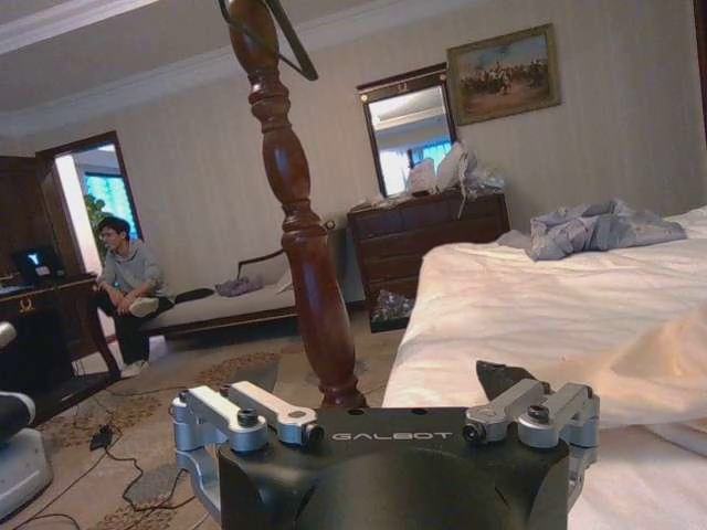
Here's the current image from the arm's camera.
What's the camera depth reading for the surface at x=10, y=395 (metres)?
1.62 m.
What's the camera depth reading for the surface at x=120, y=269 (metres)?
3.33 m.
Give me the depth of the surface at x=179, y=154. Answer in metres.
3.86 m.
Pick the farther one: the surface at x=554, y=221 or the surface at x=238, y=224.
The surface at x=238, y=224.
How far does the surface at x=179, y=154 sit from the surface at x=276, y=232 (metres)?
1.12 m.
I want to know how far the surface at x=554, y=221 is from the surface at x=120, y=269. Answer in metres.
3.14 m.
